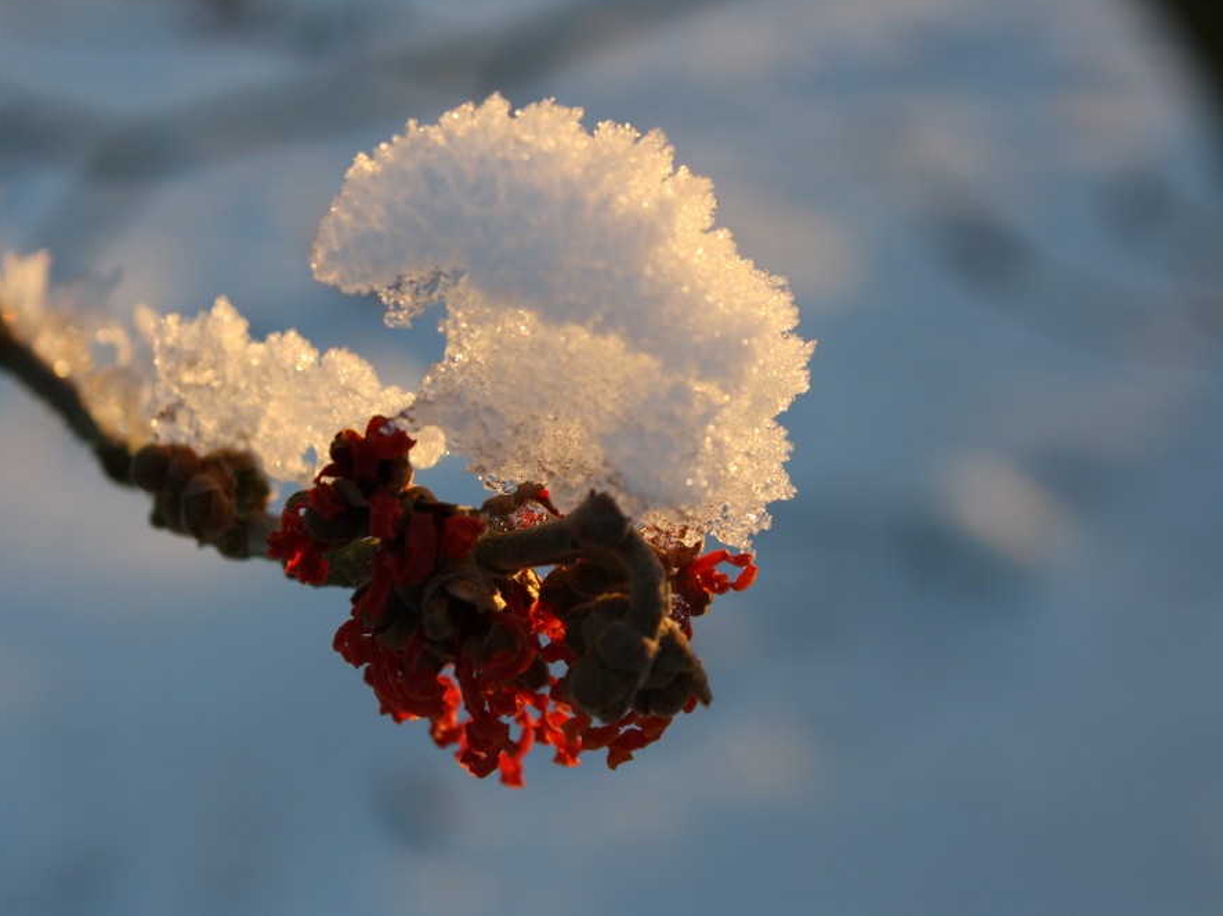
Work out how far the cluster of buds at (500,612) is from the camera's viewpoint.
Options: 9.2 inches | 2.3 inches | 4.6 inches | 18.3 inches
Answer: 2.3 inches
